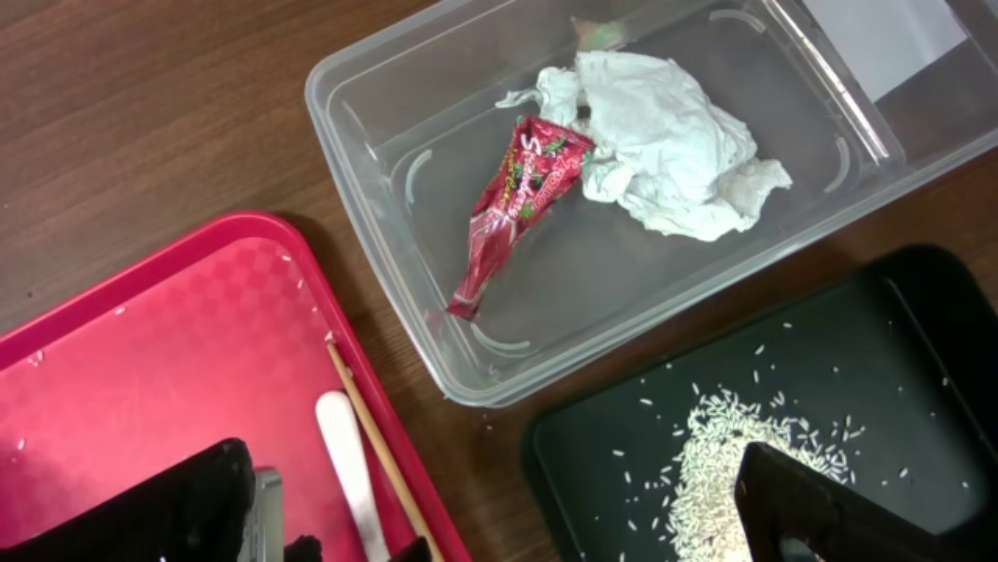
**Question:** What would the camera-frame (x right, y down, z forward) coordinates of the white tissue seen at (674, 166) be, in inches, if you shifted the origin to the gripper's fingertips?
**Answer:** (3.9, -3.8, 7.1)

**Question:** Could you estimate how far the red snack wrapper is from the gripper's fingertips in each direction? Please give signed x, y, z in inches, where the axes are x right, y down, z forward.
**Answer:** (1.4, -4.5, 8.7)

